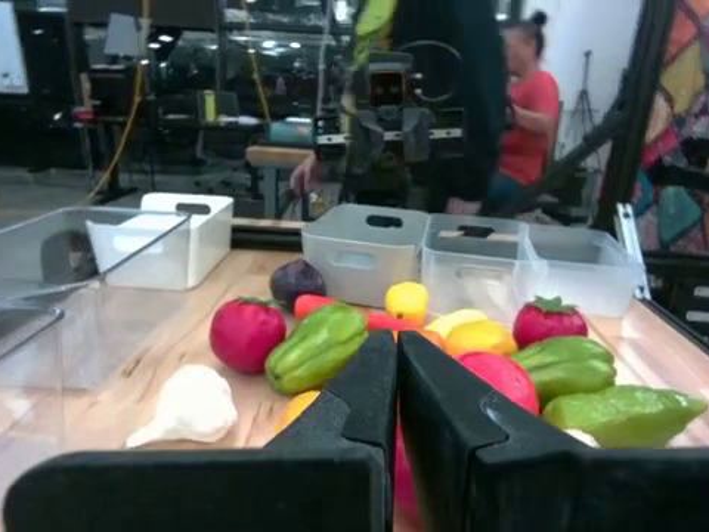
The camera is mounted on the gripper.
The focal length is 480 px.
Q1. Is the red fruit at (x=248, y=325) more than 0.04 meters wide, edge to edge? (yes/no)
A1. yes

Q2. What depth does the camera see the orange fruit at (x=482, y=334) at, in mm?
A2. 424 millimeters, roughly.

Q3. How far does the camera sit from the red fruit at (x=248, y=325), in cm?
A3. Maybe 40.8 centimeters.

